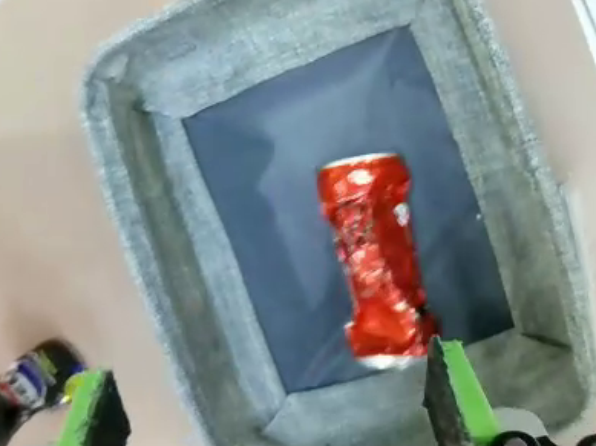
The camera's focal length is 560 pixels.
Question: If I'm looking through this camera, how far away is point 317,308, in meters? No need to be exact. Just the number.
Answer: 0.36

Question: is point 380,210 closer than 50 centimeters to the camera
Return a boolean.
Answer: true

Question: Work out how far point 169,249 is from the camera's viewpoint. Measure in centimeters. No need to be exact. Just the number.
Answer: 34

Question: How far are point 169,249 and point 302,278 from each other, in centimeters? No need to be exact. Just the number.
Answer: 9

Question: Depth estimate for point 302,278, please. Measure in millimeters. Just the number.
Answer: 358

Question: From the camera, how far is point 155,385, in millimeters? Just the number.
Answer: 394

